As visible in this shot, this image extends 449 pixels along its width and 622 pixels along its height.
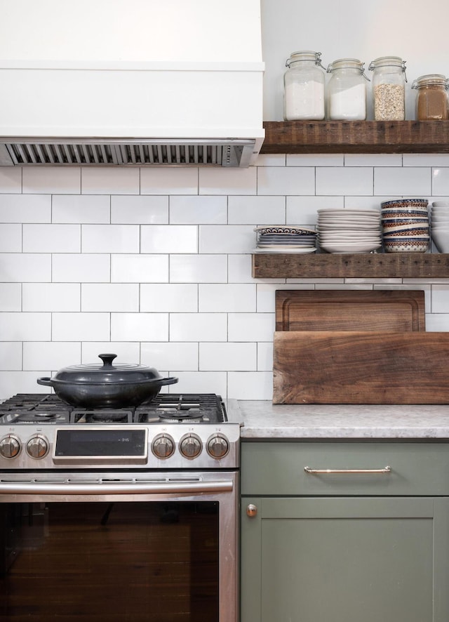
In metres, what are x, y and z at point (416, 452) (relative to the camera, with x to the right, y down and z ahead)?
(0.61, 0.45, 1.87)

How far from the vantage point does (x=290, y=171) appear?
2469 mm

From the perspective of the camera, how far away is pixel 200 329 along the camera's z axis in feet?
8.06

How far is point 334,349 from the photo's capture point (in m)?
2.33

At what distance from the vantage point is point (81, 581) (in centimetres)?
178

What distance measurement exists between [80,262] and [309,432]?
3.91 ft

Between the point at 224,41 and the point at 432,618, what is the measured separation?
6.57 feet

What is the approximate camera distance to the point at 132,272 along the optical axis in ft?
8.03

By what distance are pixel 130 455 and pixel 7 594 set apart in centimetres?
56

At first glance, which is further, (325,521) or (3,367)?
(3,367)

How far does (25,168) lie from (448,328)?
1.87 m

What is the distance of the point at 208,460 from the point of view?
1787 mm

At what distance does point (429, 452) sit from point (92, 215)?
156 centimetres

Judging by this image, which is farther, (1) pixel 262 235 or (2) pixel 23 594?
(1) pixel 262 235

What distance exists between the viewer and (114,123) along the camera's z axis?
1.99m

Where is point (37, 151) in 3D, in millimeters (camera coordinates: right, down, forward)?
(-702, -596, 2225)

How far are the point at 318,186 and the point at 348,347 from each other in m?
0.69

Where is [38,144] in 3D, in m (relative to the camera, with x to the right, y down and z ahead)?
(-0.66, -0.59, 2.11)

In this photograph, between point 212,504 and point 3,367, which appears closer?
point 212,504

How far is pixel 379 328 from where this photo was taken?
8.00 ft

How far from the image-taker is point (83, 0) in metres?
2.02
